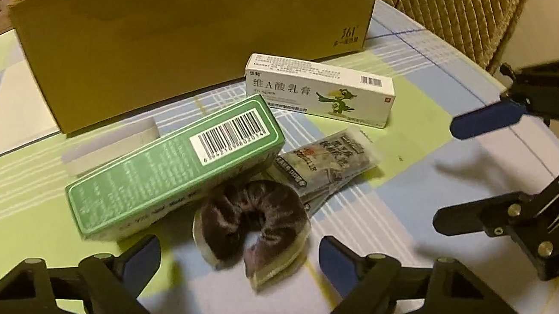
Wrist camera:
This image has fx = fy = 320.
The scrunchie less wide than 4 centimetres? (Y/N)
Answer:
N
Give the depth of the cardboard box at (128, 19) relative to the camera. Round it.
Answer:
20 centimetres
